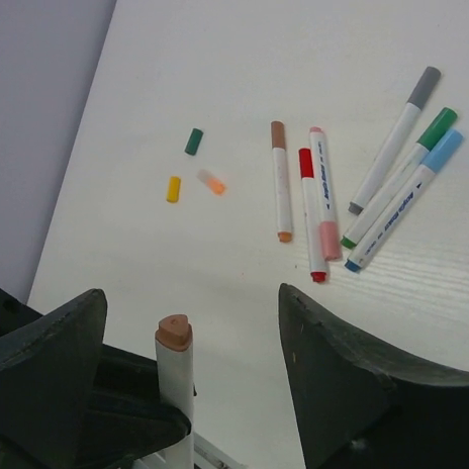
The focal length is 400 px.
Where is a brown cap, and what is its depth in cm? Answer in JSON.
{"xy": [175, 329], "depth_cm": 13.0}
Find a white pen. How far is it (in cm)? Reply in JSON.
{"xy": [403, 125], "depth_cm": 30.2}
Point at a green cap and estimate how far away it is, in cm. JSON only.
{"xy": [444, 120], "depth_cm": 28.2}
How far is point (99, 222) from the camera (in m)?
0.59
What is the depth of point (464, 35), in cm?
29.4
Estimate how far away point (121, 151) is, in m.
0.59
